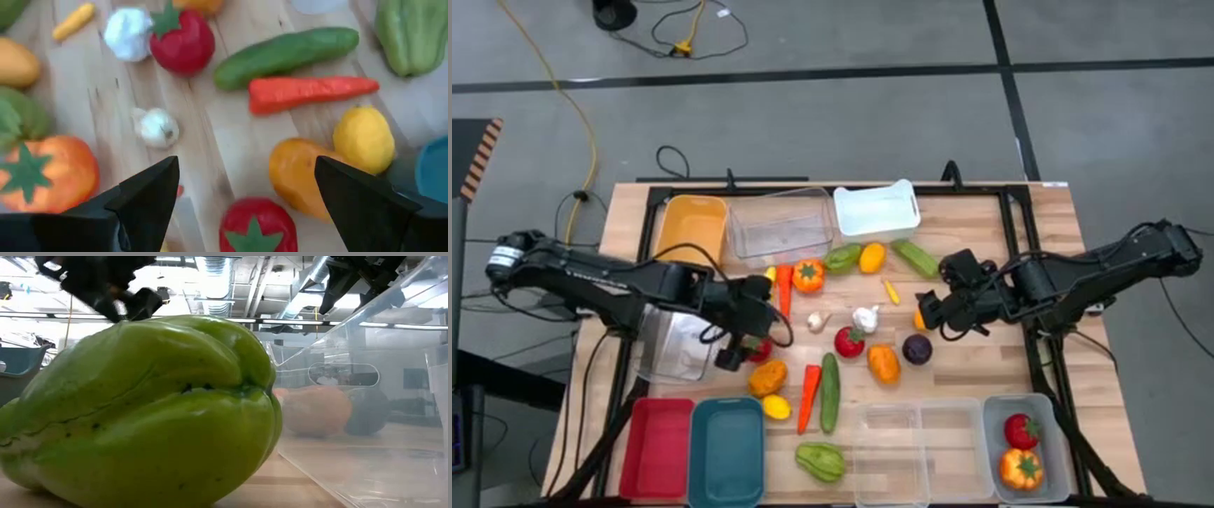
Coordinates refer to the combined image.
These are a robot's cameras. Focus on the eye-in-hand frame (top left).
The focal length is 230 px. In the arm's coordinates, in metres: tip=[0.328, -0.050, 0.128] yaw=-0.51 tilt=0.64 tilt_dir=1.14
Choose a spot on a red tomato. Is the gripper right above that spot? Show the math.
Red tomato: pixel (258, 227)
Where the gripper would land: (244, 184)
Offset right in the image ≈ 0.010 m
Offset up in the image ≈ -0.036 m
Image right, in the arm's axes = (cos(yaw), sin(yaw)) = (cos(-0.51), sin(-0.51)) = (0.873, -0.488)
Image up, in the arm's axes = (-sin(yaw), cos(yaw)) = (0.488, 0.873)
Move = offset right × image right + offset up × image up = 0.010 × (0.873, -0.488) + (-0.036) × (0.488, 0.873) = (-0.009, -0.036) m
Goal = tip + move = (0.328, -0.050) + (-0.009, -0.036) = (0.319, -0.086) m
Length of the move = √((-0.009)² + (-0.036)²) = 0.037 m
Lined up (within 0.02 m)? 0.037 ≥ 0.02, so no
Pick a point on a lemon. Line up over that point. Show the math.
Lemon: pixel (362, 136)
Where the gripper would land: (244, 184)
Offset right in the image ≈ 0.106 m
Offset up in the image ≈ 0.038 m
Image right, in the arm's axes = (cos(yaw), sin(yaw)) = (cos(-0.51), sin(-0.51)) = (0.873, -0.488)
Image up, in the arm's axes = (-sin(yaw), cos(yaw)) = (0.488, 0.873)
Move = offset right × image right + offset up × image up = 0.106 × (0.873, -0.488) + 0.038 × (0.488, 0.873) = (0.111, -0.019) m
Goal = tip + move = (0.328, -0.050) + (0.111, -0.019) = (0.439, -0.069) m
Length of the move = √(0.111² + (-0.019)²) = 0.113 m
Lined up before the move (within 0.02 m)? 0.113 ≥ 0.02, so no
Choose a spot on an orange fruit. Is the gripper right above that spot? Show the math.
Orange fruit: pixel (301, 174)
Where the gripper would land: (244, 184)
Offset right in the image ≈ 0.049 m
Offset up in the image ≈ 0.005 m
Image right, in the arm's axes = (cos(yaw), sin(yaw)) = (cos(-0.51), sin(-0.51)) = (0.873, -0.488)
Image up, in the arm's axes = (-sin(yaw), cos(yaw)) = (0.488, 0.873)
Move = offset right × image right + offset up × image up = 0.049 × (0.873, -0.488) + 0.005 × (0.488, 0.873) = (0.045, -0.020) m
Goal = tip + move = (0.328, -0.050) + (0.045, -0.020) = (0.373, -0.070) m
Length of the move = √(0.045² + (-0.020)²) = 0.049 m
Lined up (within 0.02 m)? 0.049 ≥ 0.02, so no
